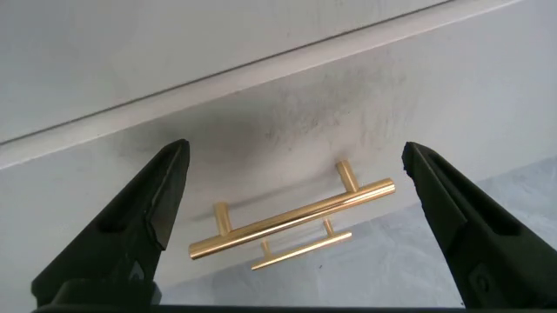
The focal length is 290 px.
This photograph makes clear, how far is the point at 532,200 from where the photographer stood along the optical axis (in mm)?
599

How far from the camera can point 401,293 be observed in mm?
558

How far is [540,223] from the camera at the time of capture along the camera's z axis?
57.9 cm

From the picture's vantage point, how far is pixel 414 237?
0.596 m

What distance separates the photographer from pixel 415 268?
57.3 cm

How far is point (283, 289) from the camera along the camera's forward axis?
0.587 m

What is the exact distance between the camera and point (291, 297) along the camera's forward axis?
1.905 feet

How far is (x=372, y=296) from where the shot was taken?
563 mm

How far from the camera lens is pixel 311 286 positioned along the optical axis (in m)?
0.585
